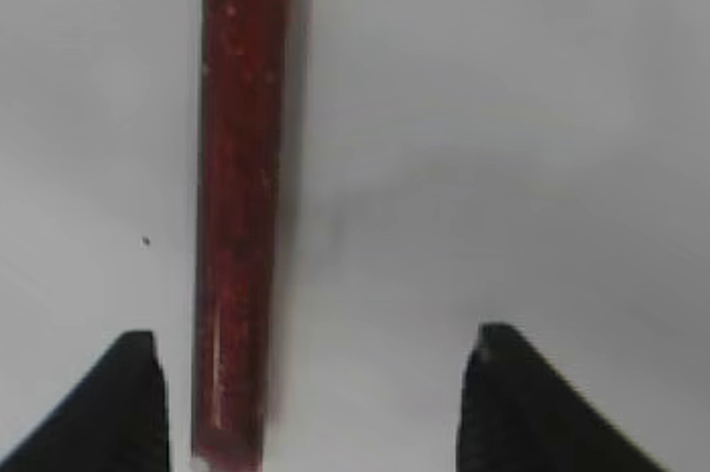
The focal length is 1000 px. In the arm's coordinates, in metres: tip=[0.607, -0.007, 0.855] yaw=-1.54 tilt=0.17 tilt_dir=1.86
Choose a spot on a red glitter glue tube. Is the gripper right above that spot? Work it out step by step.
Red glitter glue tube: pixel (237, 104)
Going straight down, the gripper lands at: (358, 132)
Error right in the picture ≈ -0.019 m
Error up in the picture ≈ 0.010 m
Picture right, in the arm's axes = (cos(yaw), sin(yaw)) = (cos(-1.54), sin(-1.54)) = (0.031, -1.000)
Picture up, in the arm's axes = (-sin(yaw), cos(yaw)) = (1.000, 0.031)
Move = error right · picture right + error up · picture up = -0.019 · (0.031, -1.000) + 0.010 · (1.000, 0.031) = (0.009, 0.019) m
Target = tip + move = (0.607, -0.007) + (0.009, 0.019) = (0.616, 0.012) m
Distance to move = √(0.009² + 0.019²) = 0.021 m
Lined up (within 0.02 m)? 0.021 ≥ 0.02, so no
